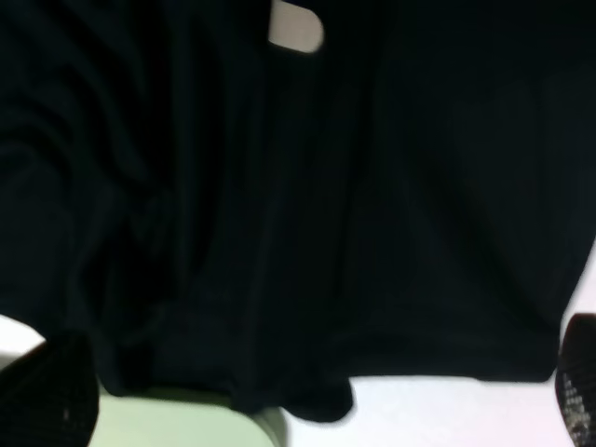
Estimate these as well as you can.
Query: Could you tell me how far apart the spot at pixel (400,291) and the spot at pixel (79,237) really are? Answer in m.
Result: 0.148 metres.
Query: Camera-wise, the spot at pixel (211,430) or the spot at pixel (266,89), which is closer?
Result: The spot at pixel (266,89).
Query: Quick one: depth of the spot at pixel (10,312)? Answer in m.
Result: 0.281 metres.
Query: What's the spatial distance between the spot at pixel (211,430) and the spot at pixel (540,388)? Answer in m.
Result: 0.165 metres.
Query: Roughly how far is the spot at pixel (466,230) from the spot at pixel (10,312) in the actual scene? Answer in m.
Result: 0.221 metres.
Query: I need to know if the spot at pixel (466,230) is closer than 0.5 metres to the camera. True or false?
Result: True.
